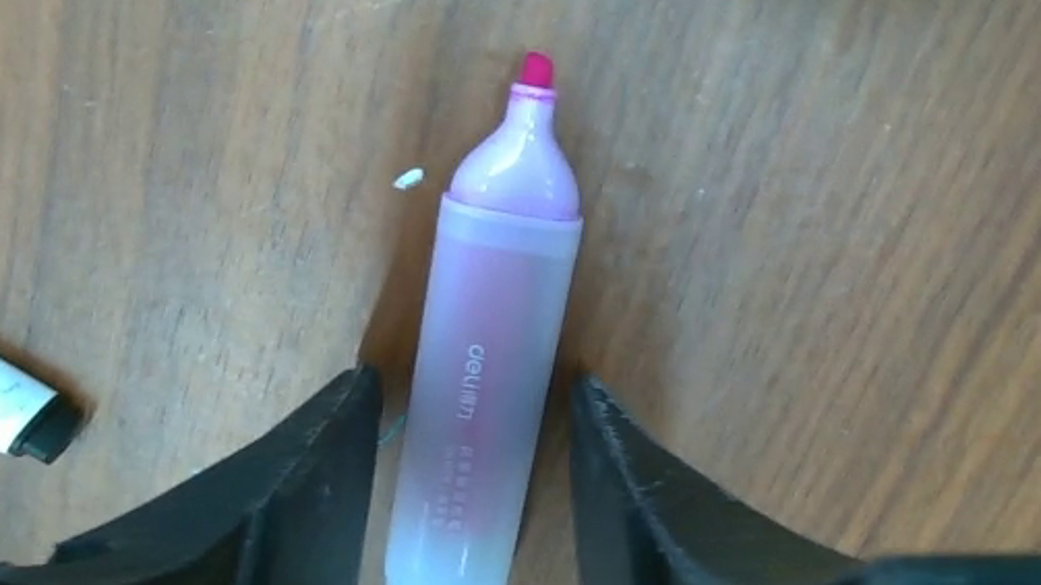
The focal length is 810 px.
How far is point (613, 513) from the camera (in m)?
0.084
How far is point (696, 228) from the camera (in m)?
0.144
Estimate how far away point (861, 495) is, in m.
0.159
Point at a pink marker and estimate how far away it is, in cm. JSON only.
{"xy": [510, 209], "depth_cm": 12.8}
